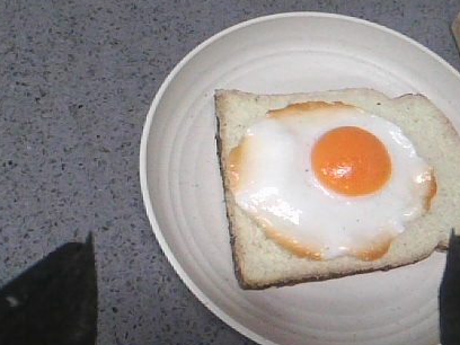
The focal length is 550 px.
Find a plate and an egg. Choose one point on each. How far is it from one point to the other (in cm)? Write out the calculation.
Plate: at (370, 320), depth ≈ 26.8 cm
Egg: at (332, 179), depth ≈ 27.8 cm
Difference in the image plane ≈ 7.0 cm
Depth difference = 27.8 − 26.8 = 1.0 cm
Distance = √(difference in the image plane² + depth difference²) = √(7.0² + 1.0²) = 7.1 cm
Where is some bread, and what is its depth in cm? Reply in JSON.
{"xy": [264, 264], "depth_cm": 26.1}
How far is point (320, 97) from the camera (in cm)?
31.0
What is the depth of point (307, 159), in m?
0.28
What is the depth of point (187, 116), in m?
0.30
